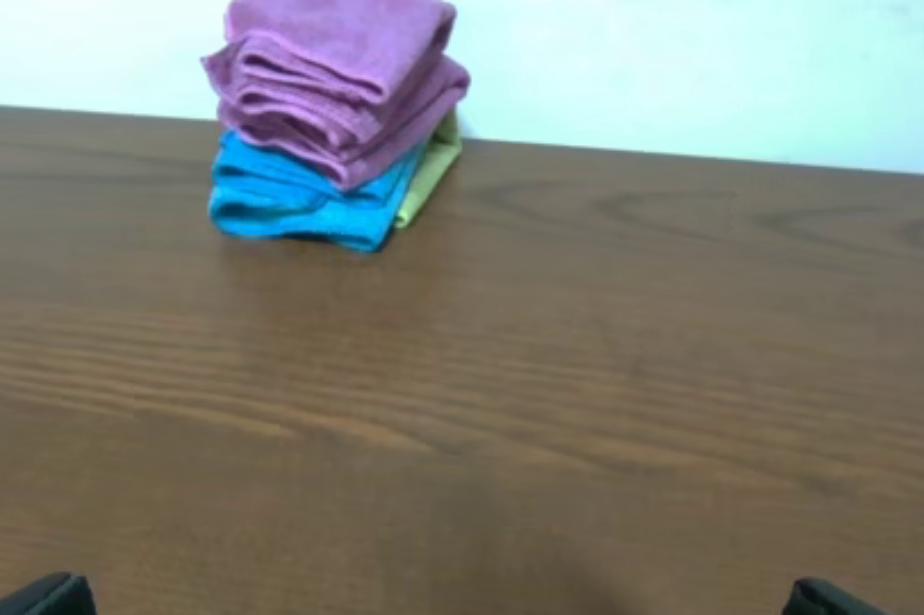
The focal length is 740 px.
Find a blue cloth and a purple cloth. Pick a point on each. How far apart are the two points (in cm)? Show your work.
Blue cloth: pixel (276, 201), depth ≈ 45.2 cm
Purple cloth: pixel (337, 78), depth ≈ 40.4 cm
Difference in the image plane ≈ 7.2 cm
Depth difference = 45.2 - 40.4 = 4.8 cm
Total distance = sqrt(difference in the image plane^2 + depth difference^2) = sqrt(7.2^2 + 4.8^2) = 8.7 cm
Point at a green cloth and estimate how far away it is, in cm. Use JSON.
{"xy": [422, 183], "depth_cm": 51.2}
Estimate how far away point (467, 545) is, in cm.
29.1
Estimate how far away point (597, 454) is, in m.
0.332
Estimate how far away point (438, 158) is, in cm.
54.4
